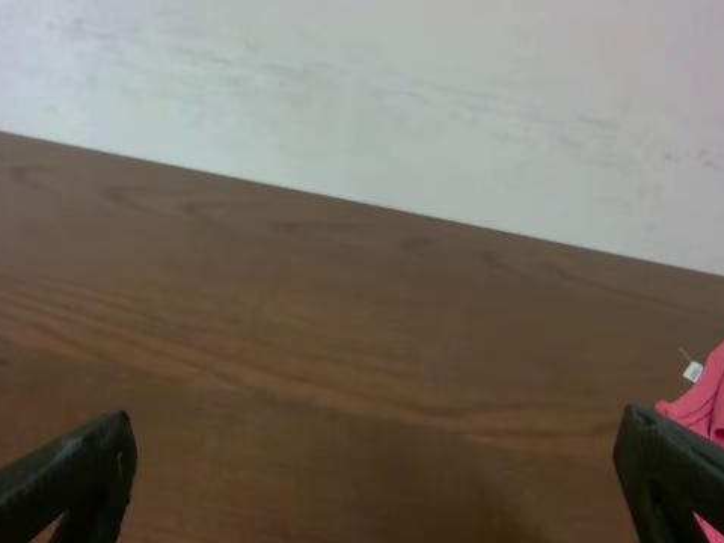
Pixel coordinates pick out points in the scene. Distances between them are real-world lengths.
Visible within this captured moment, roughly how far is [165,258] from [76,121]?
0.30 m

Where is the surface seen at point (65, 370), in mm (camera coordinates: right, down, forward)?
(-189, 63, 314)

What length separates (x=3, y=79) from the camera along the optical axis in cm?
59.3

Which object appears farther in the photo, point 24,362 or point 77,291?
point 77,291

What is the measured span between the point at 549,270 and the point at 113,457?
518 millimetres

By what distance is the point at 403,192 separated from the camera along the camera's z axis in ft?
1.95

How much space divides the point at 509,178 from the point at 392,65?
0.18m

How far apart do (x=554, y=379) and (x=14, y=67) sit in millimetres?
684

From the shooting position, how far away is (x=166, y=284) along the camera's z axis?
16.05 inches

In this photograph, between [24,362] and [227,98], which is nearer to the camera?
[24,362]

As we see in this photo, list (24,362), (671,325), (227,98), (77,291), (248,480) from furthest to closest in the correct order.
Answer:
(227,98)
(671,325)
(77,291)
(24,362)
(248,480)

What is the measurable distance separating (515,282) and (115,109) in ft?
1.67

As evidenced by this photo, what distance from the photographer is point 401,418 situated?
323 mm

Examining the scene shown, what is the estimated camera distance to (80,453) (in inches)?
3.13

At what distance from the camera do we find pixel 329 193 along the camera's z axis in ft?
1.99

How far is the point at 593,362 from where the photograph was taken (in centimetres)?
40.8

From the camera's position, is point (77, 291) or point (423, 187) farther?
point (423, 187)

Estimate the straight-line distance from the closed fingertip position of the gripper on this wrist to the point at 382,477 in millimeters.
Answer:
206

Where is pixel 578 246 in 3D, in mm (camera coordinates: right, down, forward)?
(269, -31, 602)

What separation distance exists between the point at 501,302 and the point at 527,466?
18.9 centimetres

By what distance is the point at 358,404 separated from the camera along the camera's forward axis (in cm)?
32.8

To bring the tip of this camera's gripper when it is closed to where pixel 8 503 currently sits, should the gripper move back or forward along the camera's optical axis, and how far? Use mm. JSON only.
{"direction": "back", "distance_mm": 30}

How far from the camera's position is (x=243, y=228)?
510 millimetres

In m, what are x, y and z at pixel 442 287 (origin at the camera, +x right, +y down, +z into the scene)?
(0.078, 0.015, 0.471)

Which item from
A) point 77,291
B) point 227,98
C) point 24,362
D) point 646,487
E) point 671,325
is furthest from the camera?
point 227,98

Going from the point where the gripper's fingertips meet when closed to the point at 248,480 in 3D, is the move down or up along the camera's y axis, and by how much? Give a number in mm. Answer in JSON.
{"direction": "down", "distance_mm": 80}

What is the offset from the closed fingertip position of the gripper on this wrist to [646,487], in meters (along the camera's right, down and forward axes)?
(0.049, 0.004, -0.010)
